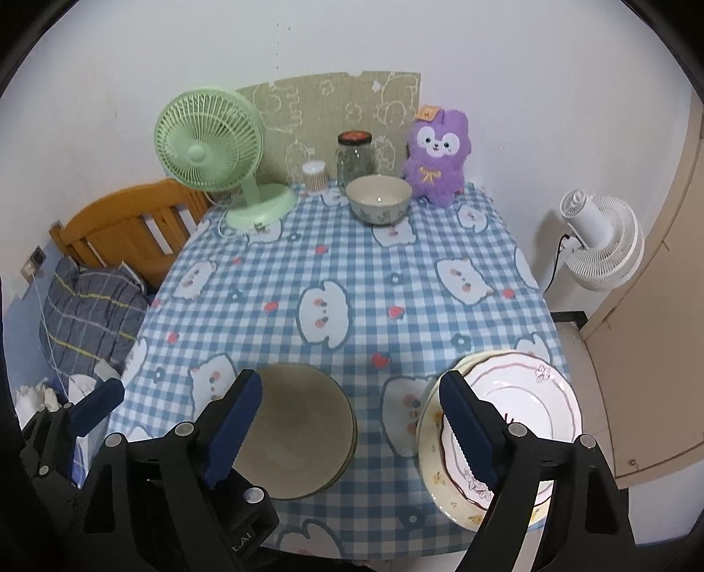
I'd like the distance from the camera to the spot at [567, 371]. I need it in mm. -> 290
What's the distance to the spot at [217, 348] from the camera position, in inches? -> 14.2
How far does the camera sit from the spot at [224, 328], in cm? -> 38.1
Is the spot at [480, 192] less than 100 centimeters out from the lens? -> Yes
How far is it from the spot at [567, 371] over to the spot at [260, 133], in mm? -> 598
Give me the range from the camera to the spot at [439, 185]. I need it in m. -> 0.501
